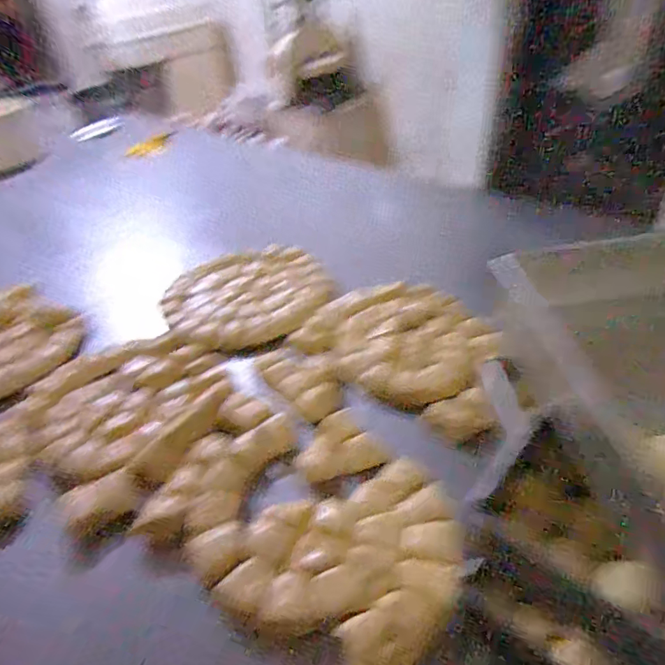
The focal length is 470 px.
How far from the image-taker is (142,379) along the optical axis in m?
0.643

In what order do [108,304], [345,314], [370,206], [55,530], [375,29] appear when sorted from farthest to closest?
[370,206] → [375,29] → [108,304] → [345,314] → [55,530]

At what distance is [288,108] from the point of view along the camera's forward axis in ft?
7.740

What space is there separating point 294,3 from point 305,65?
0.812 ft

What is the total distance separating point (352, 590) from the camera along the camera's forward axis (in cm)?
42.4

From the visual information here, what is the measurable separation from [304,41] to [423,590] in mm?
2350

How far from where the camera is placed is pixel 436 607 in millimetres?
399

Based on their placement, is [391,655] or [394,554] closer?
[391,655]

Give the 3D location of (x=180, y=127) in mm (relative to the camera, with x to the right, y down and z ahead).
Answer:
(-661, -894, 2043)

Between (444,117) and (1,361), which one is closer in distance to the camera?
(1,361)

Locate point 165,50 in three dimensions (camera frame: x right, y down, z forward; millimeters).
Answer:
(-704, -1187, 1978)

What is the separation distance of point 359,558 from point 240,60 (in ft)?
7.440

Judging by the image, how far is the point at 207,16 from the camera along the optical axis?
1.930 m

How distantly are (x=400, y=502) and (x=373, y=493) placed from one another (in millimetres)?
31

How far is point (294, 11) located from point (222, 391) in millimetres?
2150

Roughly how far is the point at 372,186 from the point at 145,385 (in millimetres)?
1787

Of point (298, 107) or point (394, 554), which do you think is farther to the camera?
point (298, 107)

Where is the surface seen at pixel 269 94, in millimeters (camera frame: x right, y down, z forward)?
(-306, -1152, 2273)

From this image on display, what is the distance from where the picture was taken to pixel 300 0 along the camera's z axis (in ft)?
6.945

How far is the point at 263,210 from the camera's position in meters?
1.957

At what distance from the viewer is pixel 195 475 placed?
0.538 m

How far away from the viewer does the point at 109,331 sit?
3.653ft

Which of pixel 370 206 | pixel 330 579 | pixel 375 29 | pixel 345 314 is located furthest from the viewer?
pixel 370 206
